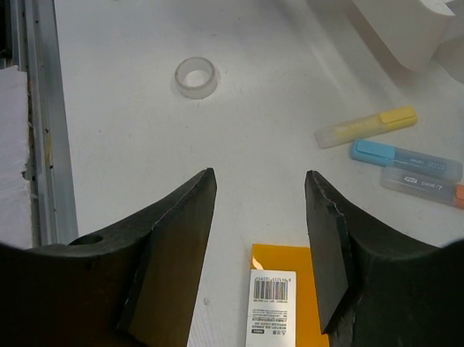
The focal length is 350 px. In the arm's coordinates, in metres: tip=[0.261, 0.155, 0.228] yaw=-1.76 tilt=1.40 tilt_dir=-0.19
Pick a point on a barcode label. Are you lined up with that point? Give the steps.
Barcode label: at (267, 289)
Where the gripper would land if lowered straight down: (264, 262)
Error right in the image ≈ 0.004 m
Error up in the image ≈ -0.024 m
Image right, in the arm's axes = (cos(yaw), sin(yaw)) = (cos(-1.76), sin(-1.76)) = (-0.188, -0.982)
Image up, in the arm's axes = (-sin(yaw), cos(yaw)) = (0.982, -0.188)
Move = error right · image right + error up · image up = 0.004 · (-0.188, -0.982) + (-0.024) · (0.982, -0.188) = (-0.024, 0.001) m
Target = tip + move = (0.261, 0.155) + (-0.024, 0.001) = (0.237, 0.156) m
Distance to move = √((-0.024)² + 0.001²) = 0.024 m
Lined up (within 0.02 m)? 0.024 ≥ 0.02, so no
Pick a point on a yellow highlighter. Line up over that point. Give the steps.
Yellow highlighter: at (392, 120)
Where the gripper would land if lowered straight down: (264, 262)
Error right in the image ≈ 0.142 m
Error up in the image ≈ 0.151 m
Image right, in the arm's axes = (cos(yaw), sin(yaw)) = (cos(-1.76), sin(-1.76)) = (-0.188, -0.982)
Image up, in the arm's axes = (-sin(yaw), cos(yaw)) = (0.982, -0.188)
Move = error right · image right + error up · image up = 0.142 · (-0.188, -0.982) + 0.151 · (0.982, -0.188) = (0.122, -0.168) m
Target = tip + move = (0.261, 0.155) + (0.122, -0.168) = (0.383, -0.013) m
Distance to move = √(0.122² + (-0.168)²) = 0.208 m
Lined up before the move (within 0.02 m)? 0.208 ≥ 0.02, so no
